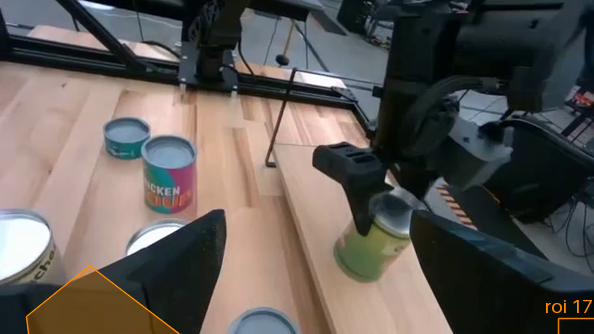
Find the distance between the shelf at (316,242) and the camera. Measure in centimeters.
37.6
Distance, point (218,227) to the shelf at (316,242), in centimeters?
29.4
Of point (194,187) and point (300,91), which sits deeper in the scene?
point (300,91)
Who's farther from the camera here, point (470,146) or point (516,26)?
point (470,146)
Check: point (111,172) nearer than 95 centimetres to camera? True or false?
True.
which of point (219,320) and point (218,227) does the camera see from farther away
point (219,320)
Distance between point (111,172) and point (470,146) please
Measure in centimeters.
43.8
